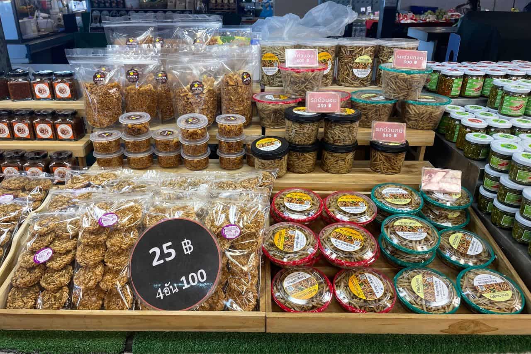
Operator: How long is the red-rimmed plastic container located at x=364, y=291 in actual size in centimetres? Roughly is fine.
Robot: 13 cm
Operator: Can the hand, opened 7.8 cm, get around the round plastic container located at x=348, y=245?
Robot: no
Operator: Give the depth of the round plastic container located at x=348, y=245 relative to the camera. Use centimetres. Roughly is fine.
Robot: 94 cm
Operator: Please tell me how long the bamboo worm snack located at x=489, y=291 is. Use centimetres. Roughly is fine.
Robot: 14 cm
